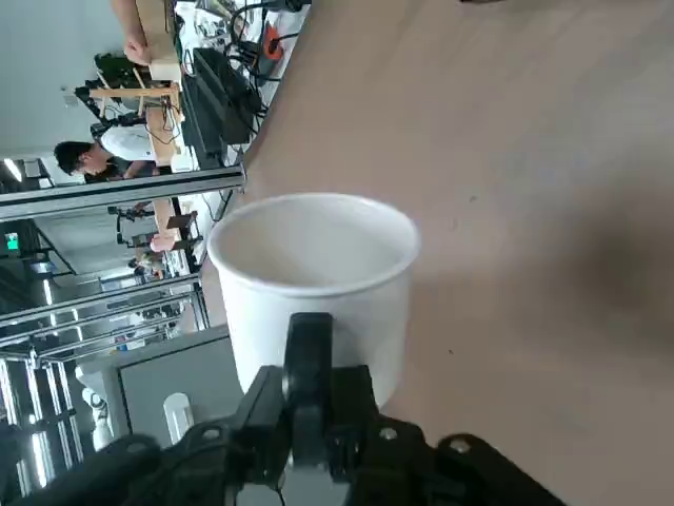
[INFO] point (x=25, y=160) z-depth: 229.1 in
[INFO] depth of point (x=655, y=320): 9.5 in
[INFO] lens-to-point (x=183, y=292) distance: 107.9 in
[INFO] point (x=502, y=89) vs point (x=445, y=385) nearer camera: Point (x=502, y=89)
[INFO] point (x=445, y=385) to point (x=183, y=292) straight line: 101.9 in
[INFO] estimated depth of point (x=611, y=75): 9.2 in
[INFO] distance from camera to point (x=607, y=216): 9.9 in
